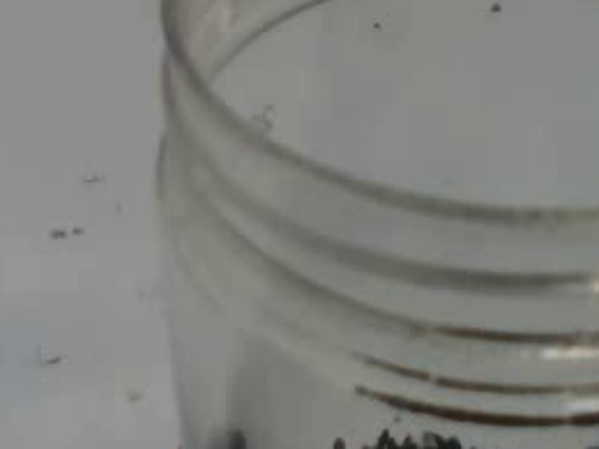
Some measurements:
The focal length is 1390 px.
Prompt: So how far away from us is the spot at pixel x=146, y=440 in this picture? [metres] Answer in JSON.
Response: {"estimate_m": 0.326}

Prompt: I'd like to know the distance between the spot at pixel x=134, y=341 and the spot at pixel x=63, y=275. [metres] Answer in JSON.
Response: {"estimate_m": 0.034}

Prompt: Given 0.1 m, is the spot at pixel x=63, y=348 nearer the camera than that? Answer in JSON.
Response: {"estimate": false}

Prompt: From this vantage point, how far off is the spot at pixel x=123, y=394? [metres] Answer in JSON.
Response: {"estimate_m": 0.338}

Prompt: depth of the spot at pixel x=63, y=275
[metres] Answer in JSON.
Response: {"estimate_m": 0.372}

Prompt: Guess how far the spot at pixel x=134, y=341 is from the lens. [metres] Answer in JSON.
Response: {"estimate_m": 0.352}

